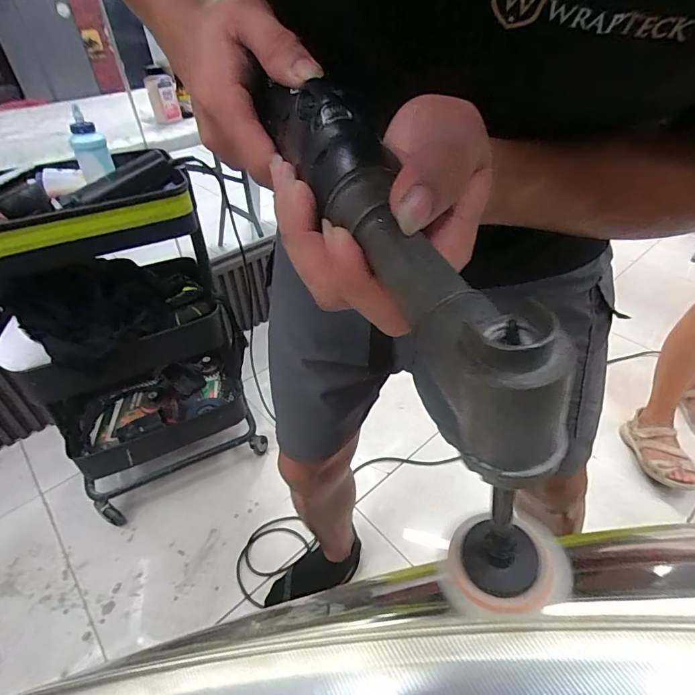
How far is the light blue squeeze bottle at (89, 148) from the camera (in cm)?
78.0
